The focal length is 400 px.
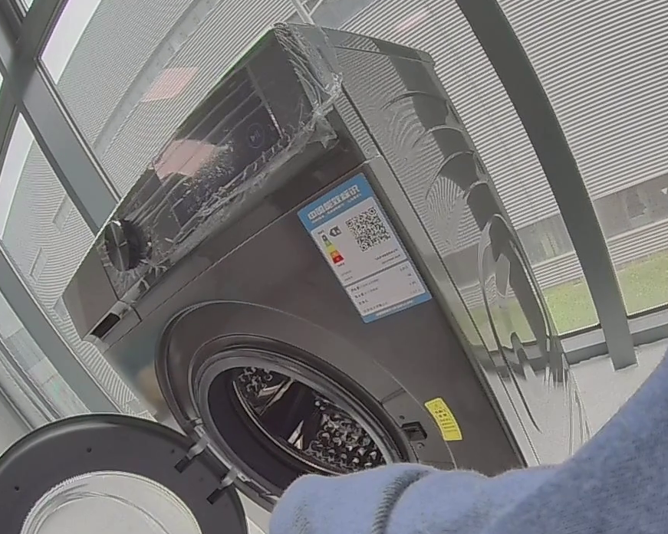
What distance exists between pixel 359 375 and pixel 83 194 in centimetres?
157.8

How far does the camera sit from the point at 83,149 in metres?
1.533

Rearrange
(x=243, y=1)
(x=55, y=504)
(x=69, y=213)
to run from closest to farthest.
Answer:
(x=55, y=504)
(x=243, y=1)
(x=69, y=213)

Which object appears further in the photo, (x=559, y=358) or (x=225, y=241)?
(x=559, y=358)

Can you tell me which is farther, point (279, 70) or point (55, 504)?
point (55, 504)

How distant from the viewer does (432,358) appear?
323 mm

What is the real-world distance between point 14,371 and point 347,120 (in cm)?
425.2

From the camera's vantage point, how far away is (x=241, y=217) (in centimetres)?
34.7

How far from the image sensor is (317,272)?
1.117 feet

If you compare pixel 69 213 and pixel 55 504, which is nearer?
pixel 55 504

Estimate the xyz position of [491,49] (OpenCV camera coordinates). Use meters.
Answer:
(0.304, -0.451, 0.736)

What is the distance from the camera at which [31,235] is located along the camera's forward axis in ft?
6.740

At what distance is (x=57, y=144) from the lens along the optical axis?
1479mm

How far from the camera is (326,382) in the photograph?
400 millimetres

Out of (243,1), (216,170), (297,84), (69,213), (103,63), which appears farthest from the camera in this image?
(69,213)

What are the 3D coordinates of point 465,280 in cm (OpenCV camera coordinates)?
(11.6, 1.0, 34.2)

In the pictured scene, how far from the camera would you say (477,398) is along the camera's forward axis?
318 millimetres

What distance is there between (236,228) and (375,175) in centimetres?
14.0

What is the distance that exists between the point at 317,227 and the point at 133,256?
0.244 m

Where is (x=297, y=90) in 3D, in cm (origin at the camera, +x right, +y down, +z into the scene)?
(-2.6, -12.4, 27.5)

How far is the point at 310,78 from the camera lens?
27.6 centimetres

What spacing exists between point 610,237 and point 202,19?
1312mm

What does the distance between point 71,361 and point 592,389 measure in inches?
115.97
